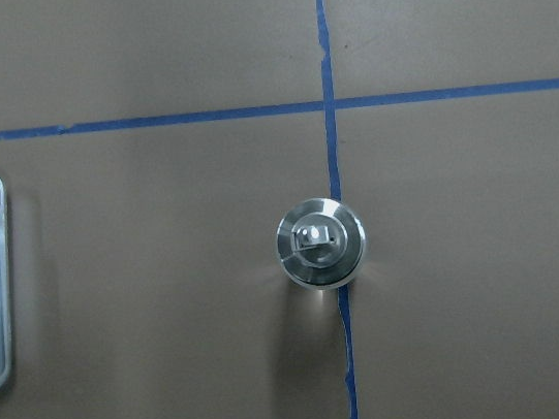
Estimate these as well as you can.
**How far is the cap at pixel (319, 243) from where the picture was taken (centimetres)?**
27.2

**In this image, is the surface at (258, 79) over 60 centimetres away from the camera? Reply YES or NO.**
NO.

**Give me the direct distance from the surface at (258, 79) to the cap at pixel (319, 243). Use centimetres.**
25.0

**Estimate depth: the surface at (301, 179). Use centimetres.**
45.4

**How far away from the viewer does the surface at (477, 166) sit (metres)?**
0.439

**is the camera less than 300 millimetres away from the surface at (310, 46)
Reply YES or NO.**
NO.

